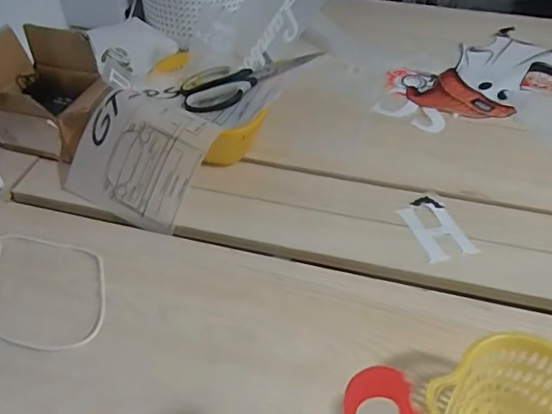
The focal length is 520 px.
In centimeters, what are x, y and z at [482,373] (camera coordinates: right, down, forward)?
(15.6, 12.5, 39.3)

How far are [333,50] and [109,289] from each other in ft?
1.808

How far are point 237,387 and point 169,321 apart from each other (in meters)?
0.089

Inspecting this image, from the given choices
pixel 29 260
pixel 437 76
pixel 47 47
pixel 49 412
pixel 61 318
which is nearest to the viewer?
pixel 49 412

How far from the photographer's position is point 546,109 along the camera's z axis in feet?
2.421

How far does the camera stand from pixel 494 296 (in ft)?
1.662

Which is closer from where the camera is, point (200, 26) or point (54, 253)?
point (54, 253)

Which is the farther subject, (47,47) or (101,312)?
(47,47)

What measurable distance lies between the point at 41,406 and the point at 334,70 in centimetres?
62.6

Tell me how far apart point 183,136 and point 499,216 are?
0.358 m

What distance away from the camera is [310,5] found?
677 millimetres

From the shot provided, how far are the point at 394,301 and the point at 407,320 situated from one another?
0.081ft

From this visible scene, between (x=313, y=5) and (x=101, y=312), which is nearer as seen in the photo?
(x=101, y=312)

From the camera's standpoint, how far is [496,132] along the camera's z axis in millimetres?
684

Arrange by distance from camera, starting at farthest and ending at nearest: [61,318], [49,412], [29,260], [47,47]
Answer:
[47,47]
[29,260]
[61,318]
[49,412]

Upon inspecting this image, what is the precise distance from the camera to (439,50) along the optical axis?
2.856 ft

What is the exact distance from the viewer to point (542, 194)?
594 mm

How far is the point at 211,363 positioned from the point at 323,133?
1.199 ft

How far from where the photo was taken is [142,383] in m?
0.419

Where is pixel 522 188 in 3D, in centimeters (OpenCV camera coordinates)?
(28.6, -2.1, 60.2)

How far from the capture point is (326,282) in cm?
50.2

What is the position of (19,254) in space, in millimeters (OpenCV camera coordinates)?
(-258, 47, 523)

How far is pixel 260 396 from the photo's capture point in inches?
16.54
